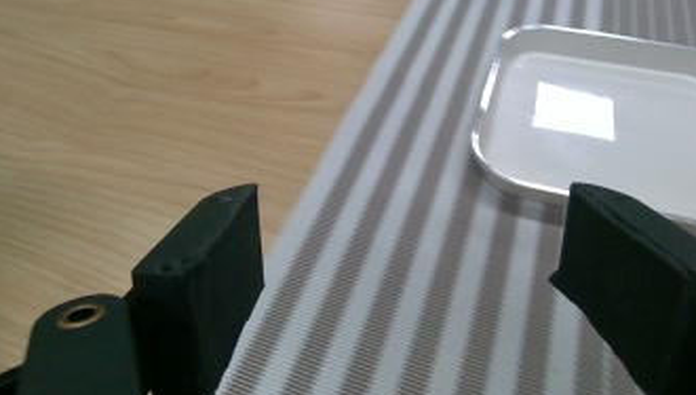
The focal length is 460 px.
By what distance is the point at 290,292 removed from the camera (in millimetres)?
223

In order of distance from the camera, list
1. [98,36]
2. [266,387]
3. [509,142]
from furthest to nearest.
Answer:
[98,36], [509,142], [266,387]

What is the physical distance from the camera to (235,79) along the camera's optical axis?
0.334 meters

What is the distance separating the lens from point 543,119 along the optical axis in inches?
10.94

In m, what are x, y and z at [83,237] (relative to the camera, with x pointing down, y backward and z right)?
(0.022, -0.257, -0.143)

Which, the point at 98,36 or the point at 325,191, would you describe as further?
the point at 98,36

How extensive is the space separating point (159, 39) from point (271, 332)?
0.277 metres

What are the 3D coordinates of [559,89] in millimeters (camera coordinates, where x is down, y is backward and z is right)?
(-71, -293, 140)

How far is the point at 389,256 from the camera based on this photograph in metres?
0.229

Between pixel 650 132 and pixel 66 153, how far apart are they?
36.3 cm

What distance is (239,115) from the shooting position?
30.8cm

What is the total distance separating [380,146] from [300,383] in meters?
0.141

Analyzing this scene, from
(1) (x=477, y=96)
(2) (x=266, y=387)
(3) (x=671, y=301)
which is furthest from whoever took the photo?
(1) (x=477, y=96)

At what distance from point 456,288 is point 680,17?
11.79 inches

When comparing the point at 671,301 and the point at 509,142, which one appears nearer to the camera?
the point at 671,301

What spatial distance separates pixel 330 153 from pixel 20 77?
25.9cm

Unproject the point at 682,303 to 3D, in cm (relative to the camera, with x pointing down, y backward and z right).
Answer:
(1.5, -6.0, 4.6)

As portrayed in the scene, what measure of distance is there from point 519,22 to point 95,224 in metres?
0.324

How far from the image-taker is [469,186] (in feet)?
0.826

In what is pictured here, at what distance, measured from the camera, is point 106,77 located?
0.348 m

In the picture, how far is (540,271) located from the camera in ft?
0.709

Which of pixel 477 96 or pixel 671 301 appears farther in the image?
pixel 477 96

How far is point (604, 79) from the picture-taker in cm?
29.6
